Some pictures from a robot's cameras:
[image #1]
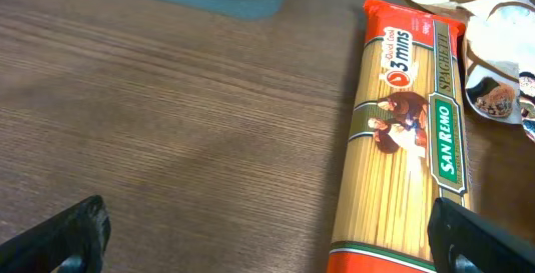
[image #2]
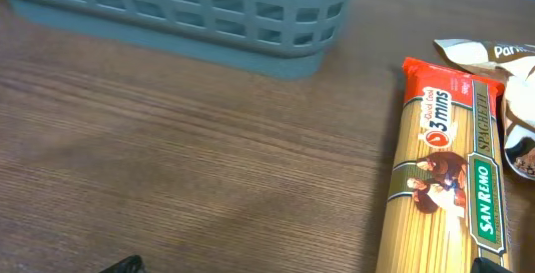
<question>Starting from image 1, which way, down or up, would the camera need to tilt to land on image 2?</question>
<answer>up</answer>
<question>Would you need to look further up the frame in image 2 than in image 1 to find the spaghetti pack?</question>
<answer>no</answer>
